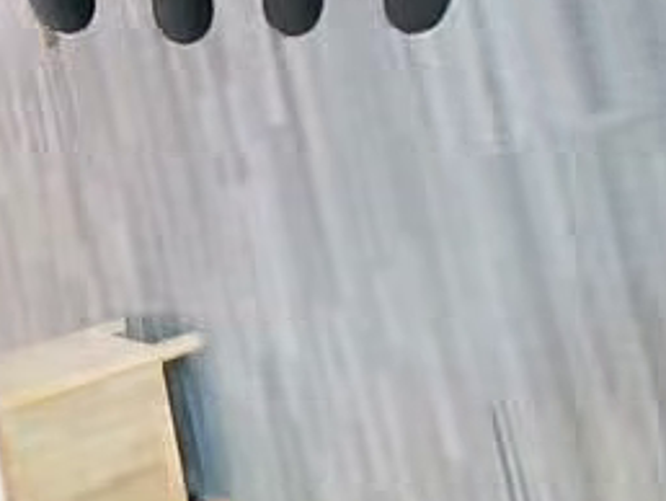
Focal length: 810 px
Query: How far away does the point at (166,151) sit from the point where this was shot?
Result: 4.6ft
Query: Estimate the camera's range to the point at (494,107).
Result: 2.9ft
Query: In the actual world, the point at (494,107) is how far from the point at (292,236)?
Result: 1.3ft
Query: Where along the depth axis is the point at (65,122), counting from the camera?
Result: 5.7ft
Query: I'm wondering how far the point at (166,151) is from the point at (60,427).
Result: 1.6ft
